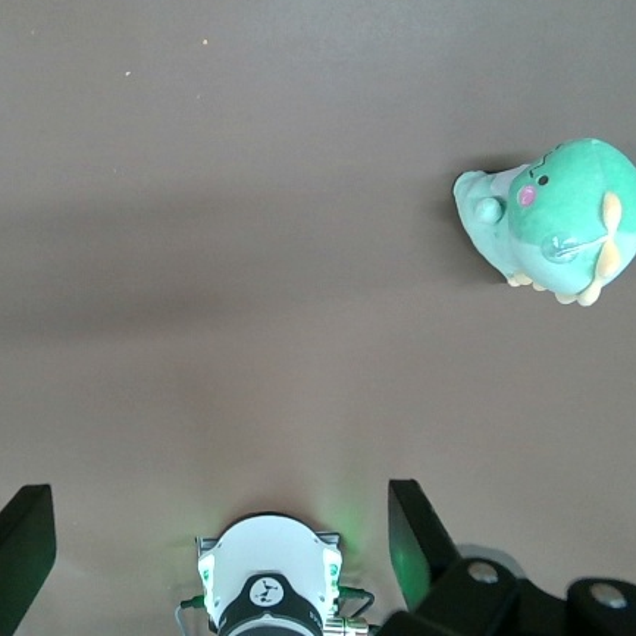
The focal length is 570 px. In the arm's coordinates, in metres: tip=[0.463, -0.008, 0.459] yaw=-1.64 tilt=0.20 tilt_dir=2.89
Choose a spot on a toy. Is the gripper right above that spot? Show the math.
Toy: at (560, 223)
Spot straight below the gripper: (259, 209)
Offset right in the image ~ 0.236 m
Offset up in the image ~ 0.018 m, after correcting for the viewing angle (in raw pixels, the point is below the landing spot)
Image right, in the arm's axes = (cos(yaw), sin(yaw)) = (cos(-1.64), sin(-1.64)) = (-0.069, -0.998)
Image up, in the arm's axes = (-sin(yaw), cos(yaw)) = (0.998, -0.069)
Move = offset right * image right + offset up * image up = 0.236 * (-0.069, -0.998) + 0.018 * (0.998, -0.069) = (0.002, -0.237) m
New position = tip + move = (0.463, -0.008) + (0.002, -0.237) = (0.465, -0.245) m
Distance to move = sqrt(0.002**2 + (-0.237)**2) = 0.237 m
Lined up (within 0.02 m)? 0.237 >= 0.02, so no
